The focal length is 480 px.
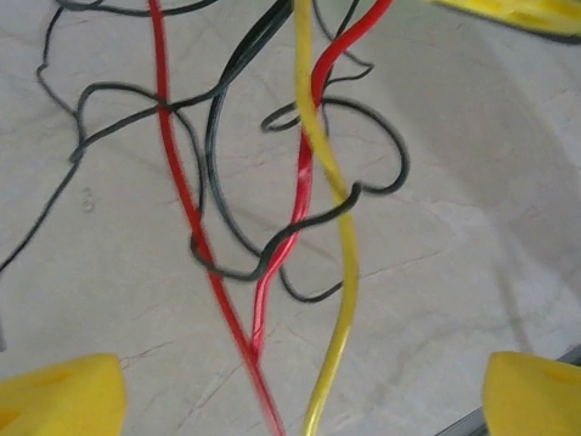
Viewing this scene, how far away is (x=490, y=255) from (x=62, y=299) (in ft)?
0.819

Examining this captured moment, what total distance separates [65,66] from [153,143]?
54mm

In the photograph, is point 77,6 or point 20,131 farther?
point 77,6

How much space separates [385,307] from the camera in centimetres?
26.6

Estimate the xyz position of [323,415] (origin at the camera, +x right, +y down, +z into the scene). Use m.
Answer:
(0.016, 0.096, 0.236)

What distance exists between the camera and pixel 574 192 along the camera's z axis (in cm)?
36.2

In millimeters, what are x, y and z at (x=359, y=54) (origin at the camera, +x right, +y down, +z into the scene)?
(44, -105, 301)

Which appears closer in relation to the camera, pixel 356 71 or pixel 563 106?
pixel 356 71

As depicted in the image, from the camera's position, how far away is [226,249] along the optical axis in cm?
23.5

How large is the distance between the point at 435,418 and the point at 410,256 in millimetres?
89

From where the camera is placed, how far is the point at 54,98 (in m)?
0.217

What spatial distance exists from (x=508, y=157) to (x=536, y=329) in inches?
4.75

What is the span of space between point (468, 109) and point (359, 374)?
0.657ft

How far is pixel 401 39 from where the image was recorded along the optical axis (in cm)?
32.0

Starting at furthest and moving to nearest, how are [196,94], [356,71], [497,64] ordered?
[497,64] > [356,71] > [196,94]

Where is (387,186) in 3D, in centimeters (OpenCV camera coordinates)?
(5.8, -1.9, 28.6)

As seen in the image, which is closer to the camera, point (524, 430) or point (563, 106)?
point (524, 430)

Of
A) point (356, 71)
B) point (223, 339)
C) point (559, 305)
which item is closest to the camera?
point (223, 339)

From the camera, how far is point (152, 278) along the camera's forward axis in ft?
0.714

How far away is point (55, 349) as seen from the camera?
19.6cm

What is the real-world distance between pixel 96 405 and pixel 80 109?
172 mm

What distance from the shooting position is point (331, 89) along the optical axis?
0.937 ft

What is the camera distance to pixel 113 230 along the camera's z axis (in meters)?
0.215
